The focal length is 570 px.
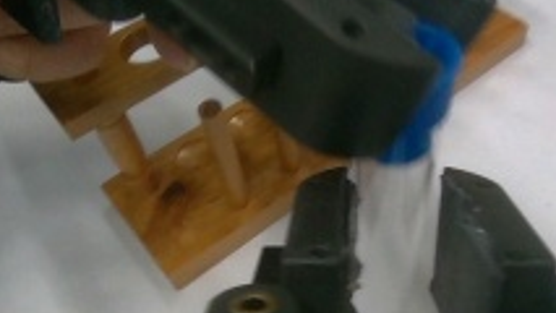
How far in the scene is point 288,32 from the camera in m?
0.074

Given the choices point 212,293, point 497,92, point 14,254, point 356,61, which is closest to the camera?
point 356,61

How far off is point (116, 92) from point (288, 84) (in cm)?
15.0

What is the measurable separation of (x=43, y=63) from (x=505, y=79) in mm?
245

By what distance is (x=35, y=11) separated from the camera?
4.61 inches

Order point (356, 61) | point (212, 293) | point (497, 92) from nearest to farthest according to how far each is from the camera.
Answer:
point (356, 61)
point (212, 293)
point (497, 92)

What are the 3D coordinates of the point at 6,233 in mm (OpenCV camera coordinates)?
(-132, 38, 293)

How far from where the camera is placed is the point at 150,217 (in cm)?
26.6

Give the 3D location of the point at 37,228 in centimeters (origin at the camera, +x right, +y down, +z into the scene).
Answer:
(-11.7, 3.6, 29.2)

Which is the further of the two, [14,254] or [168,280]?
[14,254]

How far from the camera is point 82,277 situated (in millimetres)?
268

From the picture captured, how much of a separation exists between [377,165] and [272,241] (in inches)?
7.17

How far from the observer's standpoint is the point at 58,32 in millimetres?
125

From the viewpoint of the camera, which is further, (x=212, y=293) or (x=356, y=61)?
(x=212, y=293)

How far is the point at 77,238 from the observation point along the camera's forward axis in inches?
11.15

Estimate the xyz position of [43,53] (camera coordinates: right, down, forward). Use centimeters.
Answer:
(-5.9, -2.6, 15.3)

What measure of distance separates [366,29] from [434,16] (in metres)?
0.018

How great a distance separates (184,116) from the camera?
1.081 ft

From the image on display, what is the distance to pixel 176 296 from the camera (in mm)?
253

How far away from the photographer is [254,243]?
264 mm

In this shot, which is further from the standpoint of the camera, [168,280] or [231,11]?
[168,280]

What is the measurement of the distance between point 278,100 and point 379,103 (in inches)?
0.63
